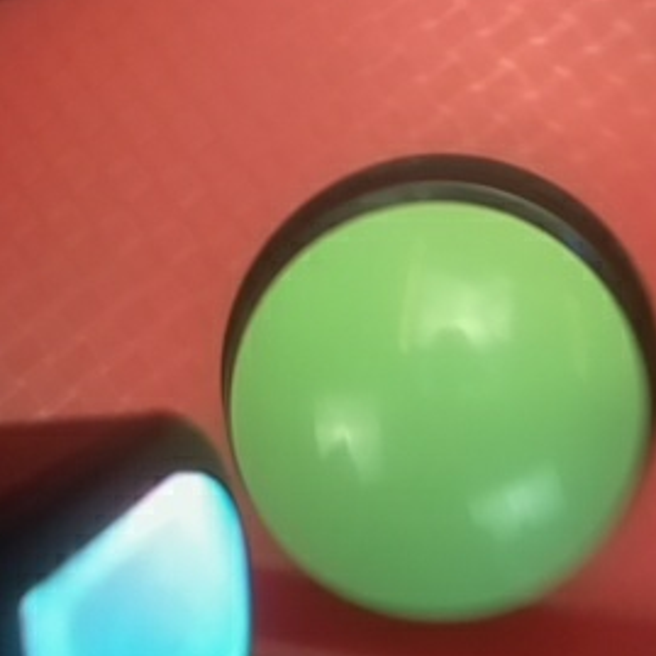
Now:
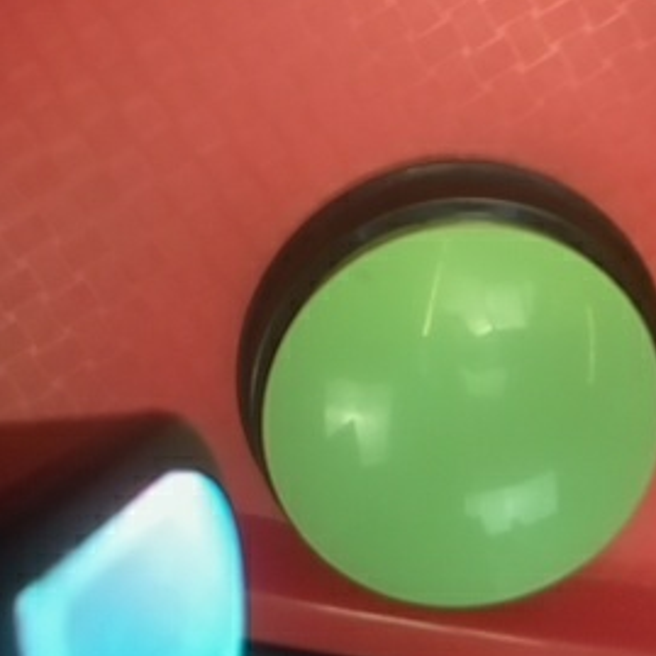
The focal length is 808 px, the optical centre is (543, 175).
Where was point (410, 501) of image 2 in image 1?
[383, 514]
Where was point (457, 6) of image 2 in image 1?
[407, 37]
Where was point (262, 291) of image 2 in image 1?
[235, 324]
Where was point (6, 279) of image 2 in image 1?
[14, 345]
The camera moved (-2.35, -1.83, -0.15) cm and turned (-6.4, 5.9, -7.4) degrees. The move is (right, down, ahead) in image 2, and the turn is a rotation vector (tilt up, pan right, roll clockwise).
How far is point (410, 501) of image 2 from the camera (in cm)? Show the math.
In image 1: (383, 514)
Lens distortion: small
With the camera's turn undone = (383, 514) rotated by (6.4, -5.9, 7.4) degrees = (266, 392)
Shift in x = 266 - 410 = -144 px
Pixels from centre = 266 - 543 = -277 px
Depth = (focal length × move right - pixels from centre × move ahead) / shift = (808 × (-2.35) - (-277) × (-0.15)) / (-144) = (-1898.8 - 41.55) / (-144) = -1940.35 / (-144) = 13.5 cm
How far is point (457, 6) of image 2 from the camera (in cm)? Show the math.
In image 1: (407, 37)
Lens distortion: small
With the camera's turn undone = (407, 37) rotated by (6.4, -5.9, 7.4) degrees = (341, -85)
Shift in x = 341 - 457 = -116 px
Pixels from centre = 341 - 543 = -202 px
Depth = (focal length × move right - pixels from centre × move ahead) / shift = (808 × (-2.35) - (-202) × (-0.15)) / (-116) = (-1898.8 - 30.3) / (-116) = -1929.1 / (-116) = 16.6 cm
